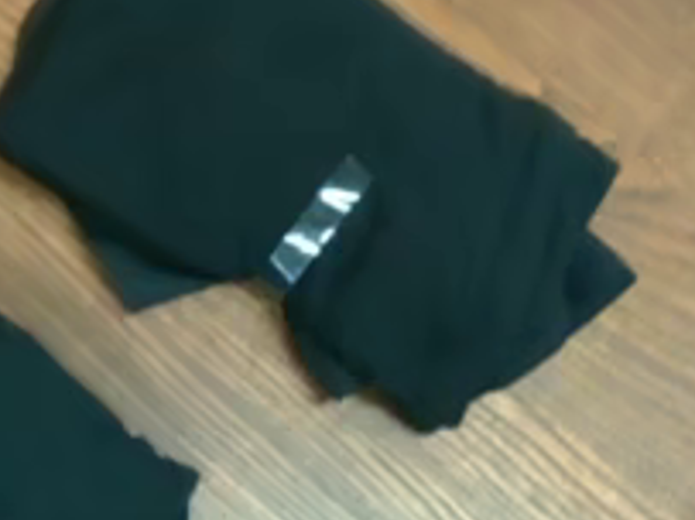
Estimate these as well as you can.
<question>From where this photo was taken, how far away is pixel (638, 470)? Tell me briefly.</question>
<answer>437 millimeters from the camera.</answer>
<question>From where this photo was taken, how far away is pixel (66, 316)? Tell me briefly.</question>
<answer>391 millimeters from the camera.</answer>
<question>From where this photo was taken, how far away is pixel (491, 11)? Tell me briefly.</question>
<answer>495 millimeters from the camera.</answer>
<question>From where this photo was taken, how far away is pixel (453, 436)? Tell me briefly.</question>
<answer>419 millimeters from the camera.</answer>
<question>From where this photo was taken, how far away is pixel (381, 237)? Tell me briefly.</question>
<answer>402 millimeters from the camera.</answer>
<question>From where this photo was taken, how far away is pixel (292, 357)? Tell me briefly.</question>
<answer>410 millimeters from the camera.</answer>
